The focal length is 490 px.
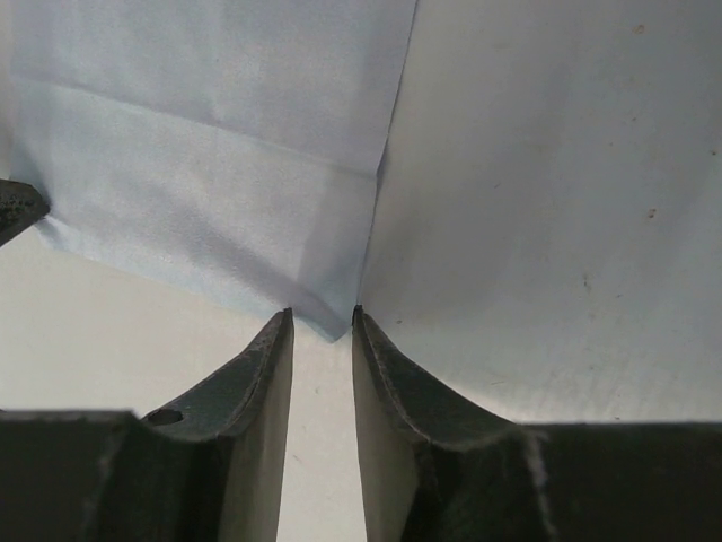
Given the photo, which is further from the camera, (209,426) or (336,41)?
(336,41)

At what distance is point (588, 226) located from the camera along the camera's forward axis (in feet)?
0.41

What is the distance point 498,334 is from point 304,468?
91mm

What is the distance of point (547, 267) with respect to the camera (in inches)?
5.14

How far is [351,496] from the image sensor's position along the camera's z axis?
0.18 metres

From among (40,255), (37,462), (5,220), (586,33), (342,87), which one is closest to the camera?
(37,462)

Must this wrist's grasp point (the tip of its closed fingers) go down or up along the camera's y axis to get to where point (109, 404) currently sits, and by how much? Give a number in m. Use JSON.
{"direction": "down", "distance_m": 0.042}

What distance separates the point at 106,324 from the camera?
191 millimetres

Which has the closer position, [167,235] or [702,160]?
[702,160]

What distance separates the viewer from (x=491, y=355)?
143mm

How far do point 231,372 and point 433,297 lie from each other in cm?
6.8

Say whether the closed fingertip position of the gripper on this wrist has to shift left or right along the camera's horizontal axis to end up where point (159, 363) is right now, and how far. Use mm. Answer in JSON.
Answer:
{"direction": "left", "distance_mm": 68}

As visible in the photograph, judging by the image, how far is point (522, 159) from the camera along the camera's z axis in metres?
0.12

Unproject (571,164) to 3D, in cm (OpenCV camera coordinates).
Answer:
(5.1, -2.6, 12.1)

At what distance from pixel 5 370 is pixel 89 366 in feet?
0.20

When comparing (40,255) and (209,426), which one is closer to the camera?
(209,426)

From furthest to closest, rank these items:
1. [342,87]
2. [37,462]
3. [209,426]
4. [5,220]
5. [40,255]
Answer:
[40,255], [5,220], [342,87], [209,426], [37,462]

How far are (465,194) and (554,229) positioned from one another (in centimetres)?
2.4

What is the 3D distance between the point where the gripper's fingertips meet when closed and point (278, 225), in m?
0.03

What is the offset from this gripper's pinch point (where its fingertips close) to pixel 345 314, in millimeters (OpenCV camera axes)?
(7, -3, 5)

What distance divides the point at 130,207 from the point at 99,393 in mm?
92

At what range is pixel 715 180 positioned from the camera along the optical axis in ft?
0.37

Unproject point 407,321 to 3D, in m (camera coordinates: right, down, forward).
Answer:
(0.014, 0.015, 0.148)

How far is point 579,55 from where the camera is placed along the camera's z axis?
4.48 inches

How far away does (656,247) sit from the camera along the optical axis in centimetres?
12.1

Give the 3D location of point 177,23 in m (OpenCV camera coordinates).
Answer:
(-0.055, -0.074, 0.141)

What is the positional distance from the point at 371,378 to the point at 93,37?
14.3 cm
